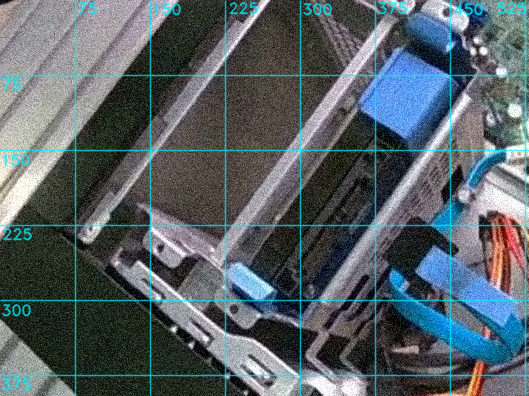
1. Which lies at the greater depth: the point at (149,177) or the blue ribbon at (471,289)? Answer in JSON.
{"result": "point at (149,177)"}
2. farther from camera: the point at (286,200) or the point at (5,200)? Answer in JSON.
{"result": "point at (5,200)"}
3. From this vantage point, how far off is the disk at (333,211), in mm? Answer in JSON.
{"result_mm": 219}
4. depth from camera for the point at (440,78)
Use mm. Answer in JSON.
{"result_mm": 213}
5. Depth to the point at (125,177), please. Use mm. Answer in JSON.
{"result_mm": 233}
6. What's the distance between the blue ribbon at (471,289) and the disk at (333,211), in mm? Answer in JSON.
{"result_mm": 71}
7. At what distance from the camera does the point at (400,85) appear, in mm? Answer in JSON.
{"result_mm": 217}
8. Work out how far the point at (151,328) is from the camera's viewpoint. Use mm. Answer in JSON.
{"result_mm": 209}
